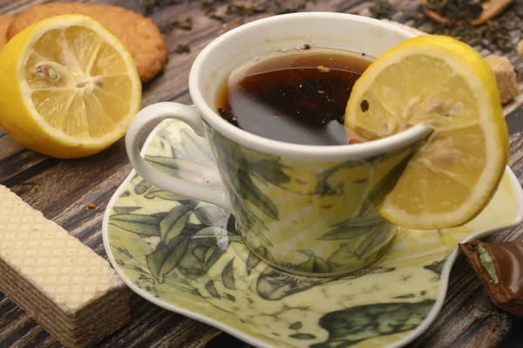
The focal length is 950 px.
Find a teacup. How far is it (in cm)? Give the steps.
Pixel: (282, 174)
Endpoints: (225, 33), (353, 269)
Size in the image = √((353 - 225)² + (269 - 33)²) = 268 px
True size ≈ 8.8 cm
Depth = focal length × true size / size in the image = 950 × 8.8 / 268 = 31.2 cm
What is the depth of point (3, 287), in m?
0.331
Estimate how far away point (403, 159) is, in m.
0.293
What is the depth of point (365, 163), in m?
0.287
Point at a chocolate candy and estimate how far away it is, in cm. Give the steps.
Pixel: (499, 271)
Endpoints: (478, 241), (522, 316)
Size in the image = √((522 - 478)² + (316 - 241)²) = 87 px
True size ≈ 2.8 cm
Depth = focal length × true size / size in the image = 950 × 2.8 / 87 = 30.6 cm
